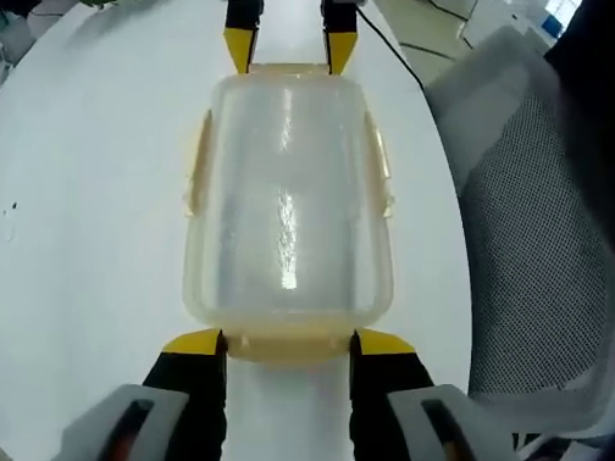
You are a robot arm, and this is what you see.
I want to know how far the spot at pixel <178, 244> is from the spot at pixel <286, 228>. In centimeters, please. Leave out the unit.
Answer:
10
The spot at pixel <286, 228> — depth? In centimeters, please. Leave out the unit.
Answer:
18
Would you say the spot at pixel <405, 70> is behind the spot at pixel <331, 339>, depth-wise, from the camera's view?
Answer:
yes
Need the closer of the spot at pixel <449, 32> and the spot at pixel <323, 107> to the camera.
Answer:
spot at pixel <323, 107>
